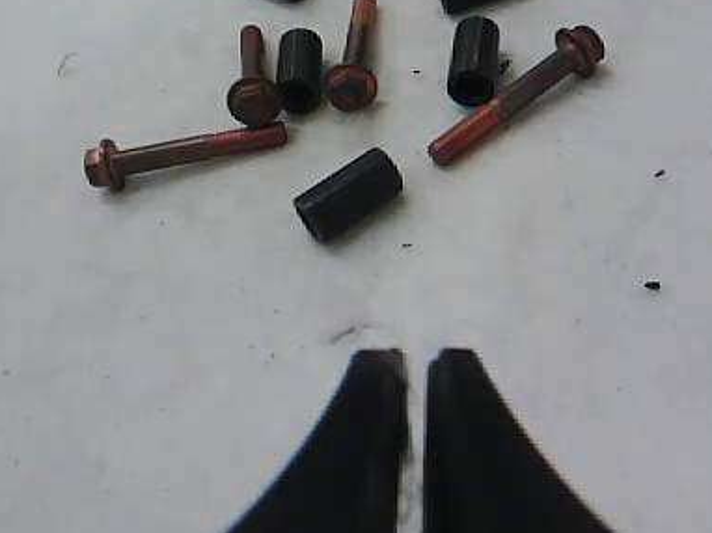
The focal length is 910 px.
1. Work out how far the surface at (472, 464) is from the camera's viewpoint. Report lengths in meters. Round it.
~0.09 meters
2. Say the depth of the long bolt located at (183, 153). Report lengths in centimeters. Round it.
~35 centimeters
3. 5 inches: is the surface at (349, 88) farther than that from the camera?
yes
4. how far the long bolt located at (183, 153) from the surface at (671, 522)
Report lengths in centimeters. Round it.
~21 centimeters
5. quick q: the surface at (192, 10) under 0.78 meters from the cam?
yes
